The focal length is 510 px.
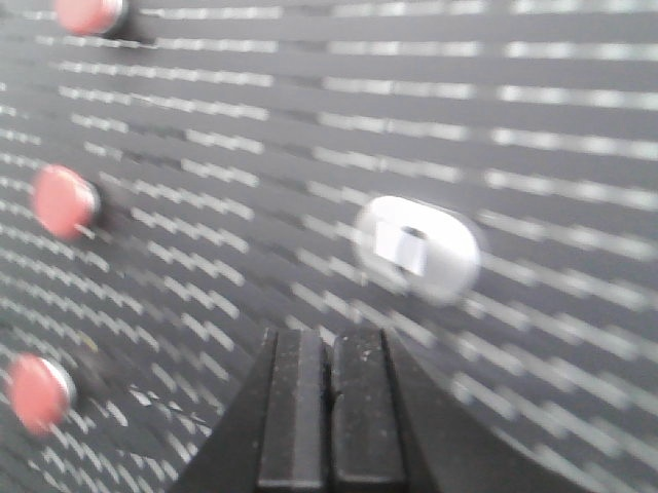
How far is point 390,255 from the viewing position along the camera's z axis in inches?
8.57

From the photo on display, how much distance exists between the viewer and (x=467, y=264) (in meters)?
0.203

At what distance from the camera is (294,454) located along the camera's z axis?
0.233 feet

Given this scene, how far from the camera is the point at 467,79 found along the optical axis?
0.205 m

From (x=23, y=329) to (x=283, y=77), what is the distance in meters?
0.253

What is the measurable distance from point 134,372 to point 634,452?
24.6 centimetres

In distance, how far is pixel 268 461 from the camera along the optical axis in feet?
0.228

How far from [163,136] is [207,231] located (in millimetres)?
62

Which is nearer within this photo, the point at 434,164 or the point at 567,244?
the point at 567,244

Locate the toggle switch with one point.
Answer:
[411,248]

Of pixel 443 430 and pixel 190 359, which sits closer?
pixel 443 430

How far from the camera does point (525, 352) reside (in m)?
0.193

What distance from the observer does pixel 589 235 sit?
0.183 m

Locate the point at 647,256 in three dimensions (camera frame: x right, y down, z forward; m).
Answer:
(0.109, 0.009, 0.175)

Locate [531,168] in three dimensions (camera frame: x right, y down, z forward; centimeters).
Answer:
(7.7, -2.3, 19.3)

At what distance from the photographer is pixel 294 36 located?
9.62 inches

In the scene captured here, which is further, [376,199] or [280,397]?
[376,199]

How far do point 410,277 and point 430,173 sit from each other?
4.5 cm
